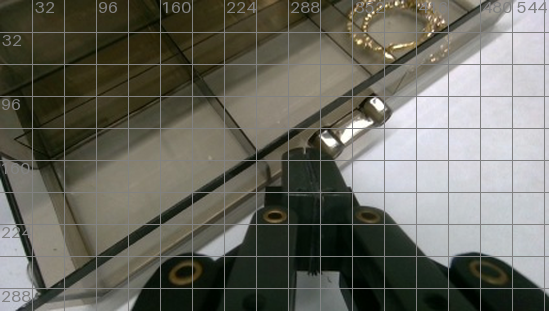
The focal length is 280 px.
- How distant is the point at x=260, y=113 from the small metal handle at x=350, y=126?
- About 44 millimetres.
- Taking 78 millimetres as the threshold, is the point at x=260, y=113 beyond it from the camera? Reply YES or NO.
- YES.
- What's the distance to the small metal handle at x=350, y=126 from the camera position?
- About 111 millimetres.
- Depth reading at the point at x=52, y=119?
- About 113 millimetres.
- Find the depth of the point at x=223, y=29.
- About 131 millimetres.
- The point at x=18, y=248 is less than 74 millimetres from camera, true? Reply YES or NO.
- NO.
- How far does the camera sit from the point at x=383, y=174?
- About 118 millimetres.
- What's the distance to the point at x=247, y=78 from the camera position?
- About 143 millimetres.
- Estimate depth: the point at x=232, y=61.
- About 148 millimetres.
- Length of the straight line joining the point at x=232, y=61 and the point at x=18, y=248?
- About 124 millimetres.
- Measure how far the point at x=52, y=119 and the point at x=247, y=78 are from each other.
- About 86 millimetres.
